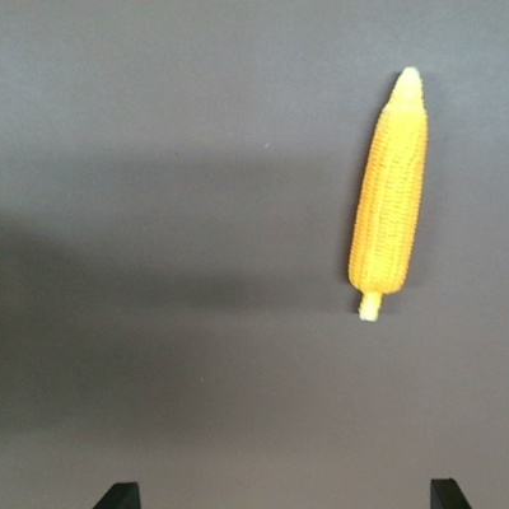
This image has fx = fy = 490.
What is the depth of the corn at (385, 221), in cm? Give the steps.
Physical size ≈ 20.8 cm
Opposite edges: (367, 321), (413, 68)
Size in the image = sqrt((413 - 367)^2 + (321 - 68)^2) = 257 px
Depth = focal length * physical size / size in the image = 490 * 20.8 / 257 = 39.7 cm
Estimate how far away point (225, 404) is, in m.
0.511
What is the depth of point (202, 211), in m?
0.444
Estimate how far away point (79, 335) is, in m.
0.492
